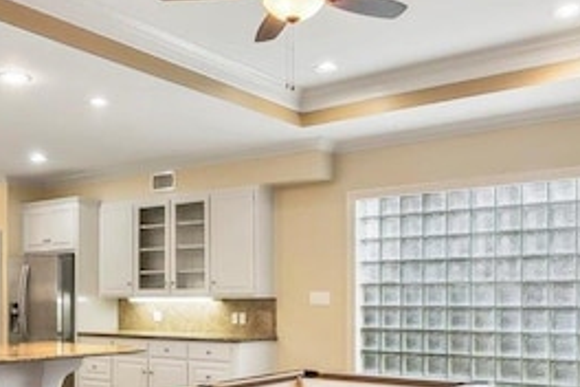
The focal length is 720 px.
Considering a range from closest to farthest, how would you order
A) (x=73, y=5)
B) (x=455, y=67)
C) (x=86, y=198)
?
(x=73, y=5)
(x=455, y=67)
(x=86, y=198)

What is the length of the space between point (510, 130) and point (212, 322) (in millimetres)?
3364

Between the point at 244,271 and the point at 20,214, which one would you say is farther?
the point at 20,214

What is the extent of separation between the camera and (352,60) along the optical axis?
521cm

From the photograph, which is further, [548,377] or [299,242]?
[299,242]

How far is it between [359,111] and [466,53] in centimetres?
95

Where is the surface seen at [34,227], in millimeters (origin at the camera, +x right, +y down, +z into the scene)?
(-2978, 389, 8164)

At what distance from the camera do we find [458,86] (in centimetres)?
538

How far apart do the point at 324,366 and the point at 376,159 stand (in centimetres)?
188

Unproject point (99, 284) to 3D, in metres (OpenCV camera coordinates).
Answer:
(-2.12, 1.01, 7.84)

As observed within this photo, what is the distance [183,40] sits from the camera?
15.3 feet

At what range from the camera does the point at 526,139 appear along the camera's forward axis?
5.87 metres

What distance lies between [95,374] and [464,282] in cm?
383

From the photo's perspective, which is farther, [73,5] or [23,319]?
[23,319]

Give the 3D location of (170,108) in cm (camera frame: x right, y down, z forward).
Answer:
(-89, -61, 539)

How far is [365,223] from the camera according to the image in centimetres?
654

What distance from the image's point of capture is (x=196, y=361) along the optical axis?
660 centimetres

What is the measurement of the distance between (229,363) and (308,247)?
4.26 feet

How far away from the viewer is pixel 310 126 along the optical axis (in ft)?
19.8

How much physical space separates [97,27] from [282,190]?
3151mm

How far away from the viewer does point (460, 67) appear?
5.31 m

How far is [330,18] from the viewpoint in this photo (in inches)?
176

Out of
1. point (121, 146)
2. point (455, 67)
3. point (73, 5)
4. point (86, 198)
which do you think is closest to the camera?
point (73, 5)
